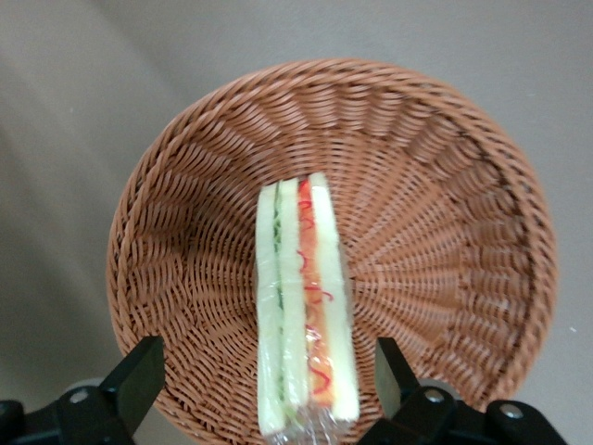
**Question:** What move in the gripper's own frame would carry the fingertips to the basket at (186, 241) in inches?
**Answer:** 2.8in left, 0.9in up and 4.5in forward in the hand's frame.

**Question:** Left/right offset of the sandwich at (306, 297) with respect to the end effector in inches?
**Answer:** Around 0.6in right.

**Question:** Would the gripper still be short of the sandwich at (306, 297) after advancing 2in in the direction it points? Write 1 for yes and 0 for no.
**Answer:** 0

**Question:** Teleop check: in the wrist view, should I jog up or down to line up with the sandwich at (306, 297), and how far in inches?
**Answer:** Around 0.4in up, I think.

